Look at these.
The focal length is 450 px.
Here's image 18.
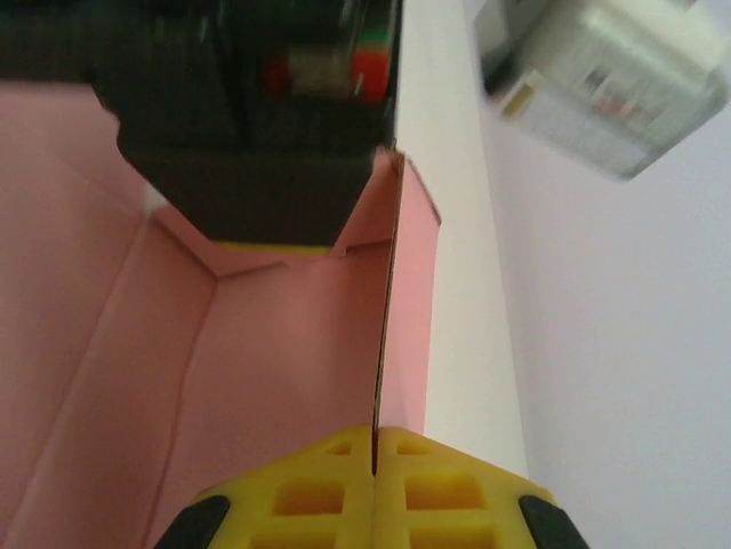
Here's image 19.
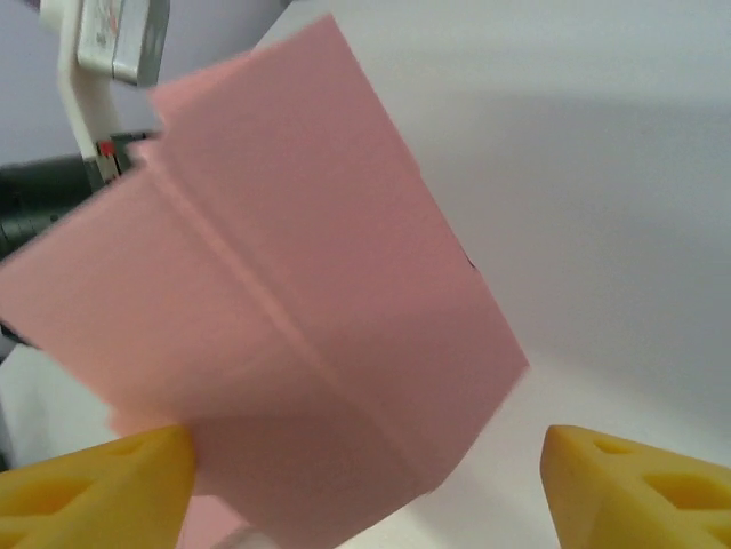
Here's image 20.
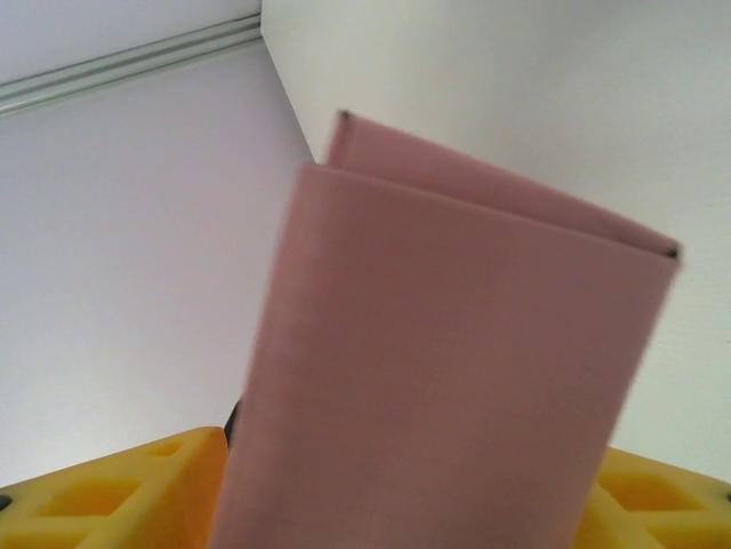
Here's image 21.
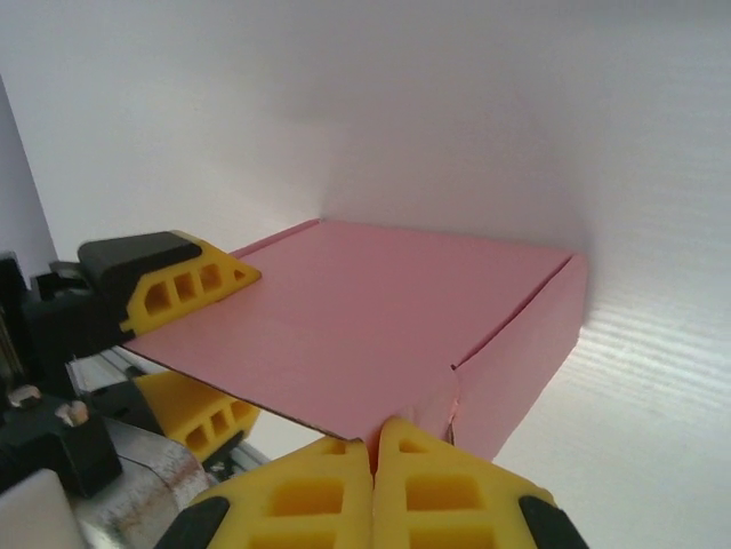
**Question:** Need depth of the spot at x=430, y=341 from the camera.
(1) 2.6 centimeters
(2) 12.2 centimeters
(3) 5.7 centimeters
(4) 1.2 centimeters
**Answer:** (2) 12.2 centimeters

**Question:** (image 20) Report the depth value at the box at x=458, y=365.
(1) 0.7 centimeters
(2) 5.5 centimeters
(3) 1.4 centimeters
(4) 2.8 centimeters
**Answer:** (2) 5.5 centimeters

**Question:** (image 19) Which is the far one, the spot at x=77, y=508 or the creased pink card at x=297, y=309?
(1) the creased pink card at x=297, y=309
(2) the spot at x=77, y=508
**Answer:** (1) the creased pink card at x=297, y=309

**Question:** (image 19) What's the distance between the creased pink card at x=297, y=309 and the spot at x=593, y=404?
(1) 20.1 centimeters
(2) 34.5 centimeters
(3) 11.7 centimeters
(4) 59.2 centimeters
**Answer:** (1) 20.1 centimeters

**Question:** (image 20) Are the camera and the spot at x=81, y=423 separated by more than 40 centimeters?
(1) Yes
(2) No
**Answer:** (1) Yes

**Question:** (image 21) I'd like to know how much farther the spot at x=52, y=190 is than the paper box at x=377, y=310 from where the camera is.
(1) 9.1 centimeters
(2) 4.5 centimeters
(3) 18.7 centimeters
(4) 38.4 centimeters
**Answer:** (4) 38.4 centimeters

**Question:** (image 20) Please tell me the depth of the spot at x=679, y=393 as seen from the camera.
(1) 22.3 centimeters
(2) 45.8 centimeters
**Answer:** (1) 22.3 centimeters

